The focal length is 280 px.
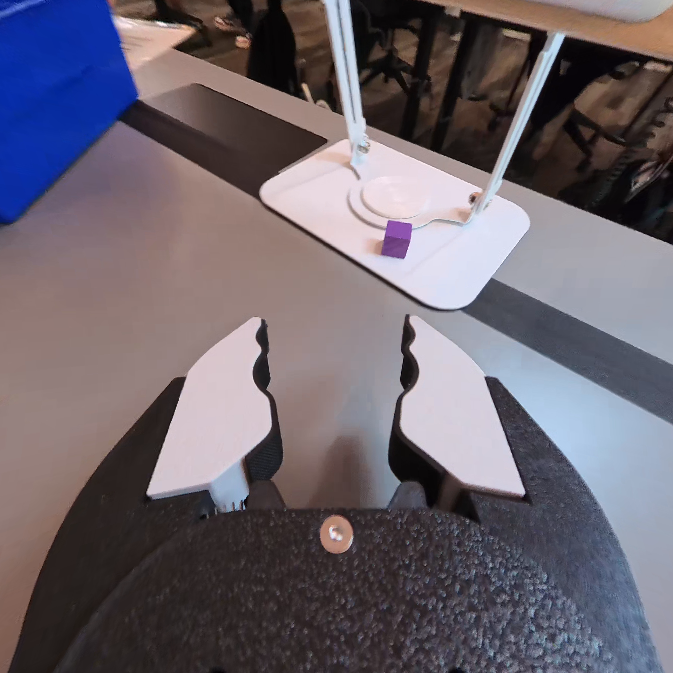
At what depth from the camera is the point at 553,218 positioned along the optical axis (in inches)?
10.78

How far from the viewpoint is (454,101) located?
146.4 cm

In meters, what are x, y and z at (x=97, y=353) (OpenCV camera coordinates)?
(-0.157, 0.011, 0.185)

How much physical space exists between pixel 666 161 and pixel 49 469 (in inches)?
75.67

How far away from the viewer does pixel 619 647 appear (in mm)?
41

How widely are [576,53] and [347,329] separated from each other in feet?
6.181

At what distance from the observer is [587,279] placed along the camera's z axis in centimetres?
23.4

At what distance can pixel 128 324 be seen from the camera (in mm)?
197

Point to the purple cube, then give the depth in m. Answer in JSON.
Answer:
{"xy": [396, 242], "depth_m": 0.221}

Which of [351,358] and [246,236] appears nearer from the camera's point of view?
[351,358]

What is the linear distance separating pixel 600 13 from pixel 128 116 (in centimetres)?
46.2

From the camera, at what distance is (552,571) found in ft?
0.159

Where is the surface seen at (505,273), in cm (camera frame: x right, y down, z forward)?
(14.1, -5.2, 23.4)

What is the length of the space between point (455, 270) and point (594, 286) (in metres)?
0.114

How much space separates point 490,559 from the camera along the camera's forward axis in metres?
0.047

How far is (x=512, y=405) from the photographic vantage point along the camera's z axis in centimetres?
8.0

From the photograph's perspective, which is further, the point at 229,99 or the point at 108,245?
the point at 229,99
